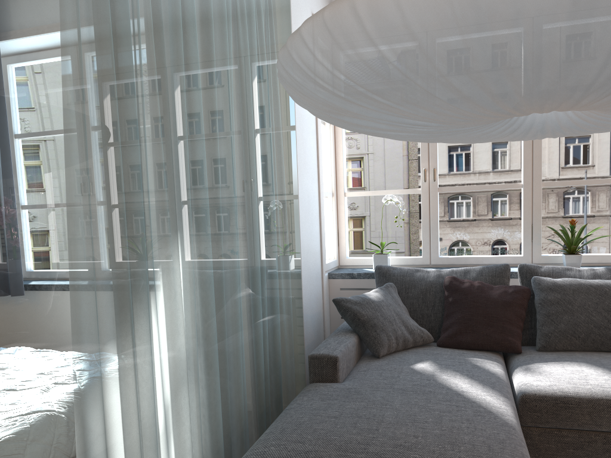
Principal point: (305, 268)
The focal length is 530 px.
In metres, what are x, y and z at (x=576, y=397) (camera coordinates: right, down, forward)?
(1.17, 0.56, 2.28)

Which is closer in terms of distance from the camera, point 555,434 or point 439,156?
point 555,434

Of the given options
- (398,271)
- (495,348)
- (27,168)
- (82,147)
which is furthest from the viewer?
(398,271)

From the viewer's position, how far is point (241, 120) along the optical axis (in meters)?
2.33

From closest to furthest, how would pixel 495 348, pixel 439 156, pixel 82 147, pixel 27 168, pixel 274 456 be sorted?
pixel 27 168 < pixel 82 147 < pixel 274 456 < pixel 495 348 < pixel 439 156

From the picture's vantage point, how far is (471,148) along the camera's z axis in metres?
56.5

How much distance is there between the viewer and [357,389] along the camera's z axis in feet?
7.76

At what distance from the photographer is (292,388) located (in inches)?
117

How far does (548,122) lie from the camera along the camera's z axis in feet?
5.12

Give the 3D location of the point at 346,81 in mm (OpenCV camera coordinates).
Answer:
(91, -419, 1180)

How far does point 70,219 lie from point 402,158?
6034 centimetres

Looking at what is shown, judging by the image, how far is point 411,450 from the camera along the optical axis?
5.74ft

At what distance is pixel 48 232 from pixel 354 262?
2.95 m

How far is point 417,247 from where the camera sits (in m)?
59.1

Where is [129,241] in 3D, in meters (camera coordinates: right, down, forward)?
(-0.52, -0.08, 1.55)

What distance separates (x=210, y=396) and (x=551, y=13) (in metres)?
1.67

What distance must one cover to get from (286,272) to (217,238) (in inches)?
33.2

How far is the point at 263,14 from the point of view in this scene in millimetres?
2601

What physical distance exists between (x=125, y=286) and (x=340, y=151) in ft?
8.95

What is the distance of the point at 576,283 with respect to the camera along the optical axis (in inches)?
115

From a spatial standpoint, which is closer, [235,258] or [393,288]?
[235,258]

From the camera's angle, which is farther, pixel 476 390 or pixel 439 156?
pixel 439 156

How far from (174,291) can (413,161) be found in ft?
195
